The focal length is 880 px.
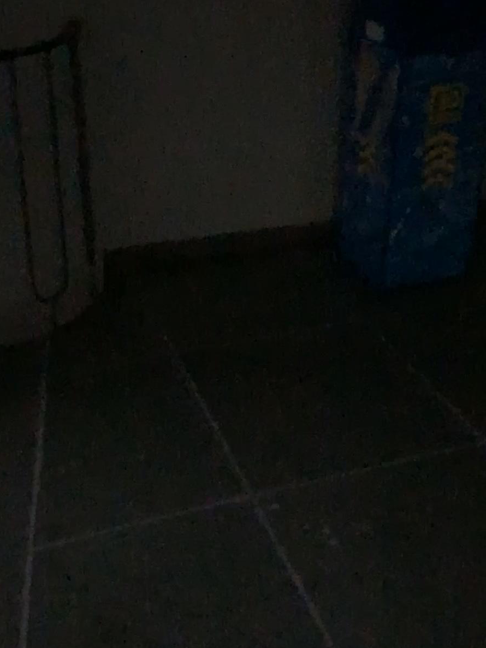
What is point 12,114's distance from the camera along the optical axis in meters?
2.68

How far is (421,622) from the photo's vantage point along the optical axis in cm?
186

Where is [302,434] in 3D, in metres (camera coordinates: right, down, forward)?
(0.17, 0.30, 2.44)

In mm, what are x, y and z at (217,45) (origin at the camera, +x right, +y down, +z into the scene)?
(-94, -1009, 3126)

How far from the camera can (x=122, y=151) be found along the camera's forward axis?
319 cm

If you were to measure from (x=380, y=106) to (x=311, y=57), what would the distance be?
54 cm

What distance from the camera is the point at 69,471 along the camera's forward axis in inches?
90.3

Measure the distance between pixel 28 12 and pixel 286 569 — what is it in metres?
1.97

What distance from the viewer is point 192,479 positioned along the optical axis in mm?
2271

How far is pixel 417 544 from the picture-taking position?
6.76 ft

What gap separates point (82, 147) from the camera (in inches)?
120

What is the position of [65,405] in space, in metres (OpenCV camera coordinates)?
(-0.51, 0.24, 2.56)

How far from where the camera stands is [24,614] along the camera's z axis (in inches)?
73.9

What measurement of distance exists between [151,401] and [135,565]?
25.5 inches

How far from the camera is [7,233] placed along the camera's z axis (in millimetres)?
3132
